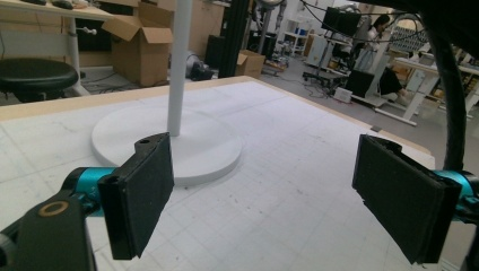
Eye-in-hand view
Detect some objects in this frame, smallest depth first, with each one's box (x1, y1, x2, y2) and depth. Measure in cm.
white desk: [0, 77, 411, 271], 29.6 cm
white round stand: [92, 106, 243, 186], 34.4 cm
black round stool: [0, 59, 79, 103], 90.9 cm
white desk: [0, 0, 113, 96], 144.6 cm
cardboard box: [102, 2, 173, 87], 201.7 cm
cardboard box: [235, 50, 265, 79], 273.6 cm
white desk: [375, 58, 438, 126], 309.4 cm
cardboard box: [392, 65, 411, 81], 377.8 cm
black office chair: [332, 43, 364, 71], 388.6 cm

